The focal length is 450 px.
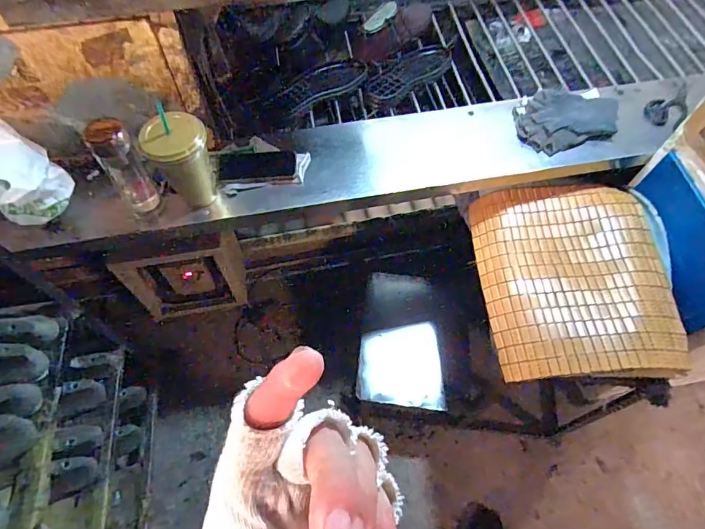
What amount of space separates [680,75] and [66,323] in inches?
61.14

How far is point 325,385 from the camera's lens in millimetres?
1329

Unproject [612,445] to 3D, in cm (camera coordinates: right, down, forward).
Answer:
(75.7, 52.9, 131.3)

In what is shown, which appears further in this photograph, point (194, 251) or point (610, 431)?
point (610, 431)

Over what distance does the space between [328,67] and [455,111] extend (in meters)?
0.331

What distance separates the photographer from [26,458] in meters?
0.752

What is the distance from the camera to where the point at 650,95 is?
1.066 metres

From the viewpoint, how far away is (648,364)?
81.6cm

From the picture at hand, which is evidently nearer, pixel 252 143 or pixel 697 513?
pixel 252 143

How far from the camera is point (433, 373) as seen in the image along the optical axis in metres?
1.251

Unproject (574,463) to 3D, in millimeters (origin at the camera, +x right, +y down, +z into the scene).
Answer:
(639, 573, 1297)

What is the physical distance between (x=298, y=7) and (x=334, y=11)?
90mm

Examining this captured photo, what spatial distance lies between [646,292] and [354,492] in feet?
3.033

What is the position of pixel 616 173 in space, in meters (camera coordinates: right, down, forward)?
(0.625, -0.214, 1.067)

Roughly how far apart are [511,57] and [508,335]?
0.857 meters

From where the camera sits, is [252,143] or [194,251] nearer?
[252,143]

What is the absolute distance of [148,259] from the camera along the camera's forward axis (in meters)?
1.033

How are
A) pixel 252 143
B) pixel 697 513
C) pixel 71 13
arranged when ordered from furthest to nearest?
1. pixel 697 513
2. pixel 252 143
3. pixel 71 13

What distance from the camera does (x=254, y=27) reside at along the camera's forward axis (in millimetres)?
1031

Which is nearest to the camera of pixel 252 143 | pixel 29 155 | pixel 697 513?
pixel 29 155

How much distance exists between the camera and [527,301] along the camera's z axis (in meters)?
0.922

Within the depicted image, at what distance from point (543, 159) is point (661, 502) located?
1008 mm

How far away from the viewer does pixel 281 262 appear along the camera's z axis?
1.378m
